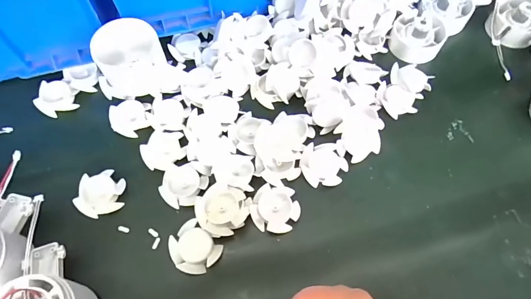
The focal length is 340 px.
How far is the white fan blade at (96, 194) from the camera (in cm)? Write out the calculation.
Edge pixels: (72, 202), (124, 203)
True span ≈ 4.5 cm
Apparent span = √((124 - 72)² + (203 - 202)²) = 52 px
Depth = focal length · true span / apparent span = 340 · 4.5 / 52 = 29.4 cm
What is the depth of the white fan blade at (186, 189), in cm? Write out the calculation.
Edge pixels: (194, 168), (167, 204)
True span ≈ 3.9 cm
Apparent span = √((194 - 167)² + (204 - 168)²) = 45 px
Depth = focal length · true span / apparent span = 340 · 3.9 / 45 = 29.5 cm
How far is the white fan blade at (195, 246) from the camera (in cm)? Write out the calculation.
Edge pixels: (169, 236), (206, 272)
True span ≈ 4.2 cm
Apparent span = √((206 - 169)² + (272 - 236)²) = 52 px
Depth = focal length · true span / apparent span = 340 · 4.2 / 52 = 27.5 cm
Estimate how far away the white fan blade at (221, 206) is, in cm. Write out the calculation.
Edge pixels: (194, 209), (249, 209)
True span ≈ 4.5 cm
Apparent span = 249 - 194 = 55 px
Depth = focal length · true span / apparent span = 340 · 4.5 / 55 = 27.8 cm
